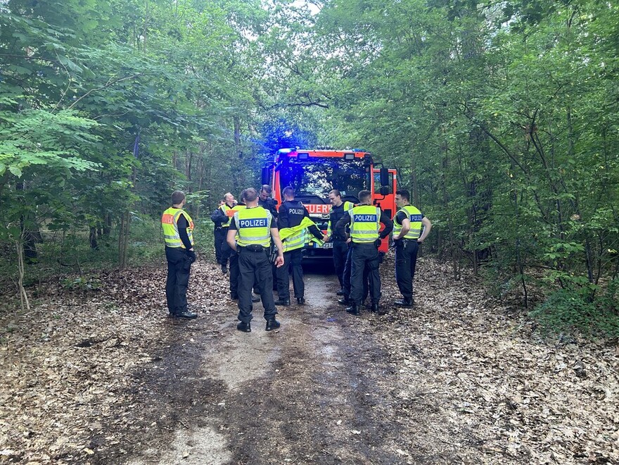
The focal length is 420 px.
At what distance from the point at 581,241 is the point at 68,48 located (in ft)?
24.4

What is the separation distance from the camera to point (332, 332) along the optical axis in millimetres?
6074

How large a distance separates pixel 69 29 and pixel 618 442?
25.1 ft

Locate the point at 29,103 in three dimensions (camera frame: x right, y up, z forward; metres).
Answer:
(-3.85, 1.78, 5.81)

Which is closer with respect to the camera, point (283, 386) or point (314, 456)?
point (314, 456)

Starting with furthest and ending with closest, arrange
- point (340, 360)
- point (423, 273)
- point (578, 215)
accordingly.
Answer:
point (423, 273)
point (578, 215)
point (340, 360)

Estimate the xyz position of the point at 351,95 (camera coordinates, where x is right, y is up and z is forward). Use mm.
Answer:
(1493, 4879, 15055)

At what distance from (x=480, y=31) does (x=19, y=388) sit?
10.1 metres

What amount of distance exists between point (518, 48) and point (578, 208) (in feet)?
12.6

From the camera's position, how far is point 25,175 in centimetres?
569

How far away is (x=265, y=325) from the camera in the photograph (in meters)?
6.42

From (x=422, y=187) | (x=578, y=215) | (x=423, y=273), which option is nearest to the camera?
(x=578, y=215)

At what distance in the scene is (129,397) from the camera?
403 cm

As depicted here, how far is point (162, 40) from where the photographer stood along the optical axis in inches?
454

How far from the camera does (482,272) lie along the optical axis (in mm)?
9469

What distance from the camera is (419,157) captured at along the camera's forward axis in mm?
10438

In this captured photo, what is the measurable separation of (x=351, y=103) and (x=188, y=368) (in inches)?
492

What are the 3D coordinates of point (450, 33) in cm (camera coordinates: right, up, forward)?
(315, 444, 942)

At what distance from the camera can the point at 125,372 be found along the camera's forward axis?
15.2 feet

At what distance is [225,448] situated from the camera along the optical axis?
311 centimetres

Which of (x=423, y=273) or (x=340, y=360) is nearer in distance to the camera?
(x=340, y=360)

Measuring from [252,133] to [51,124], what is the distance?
73.5 feet

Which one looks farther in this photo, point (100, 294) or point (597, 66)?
point (100, 294)
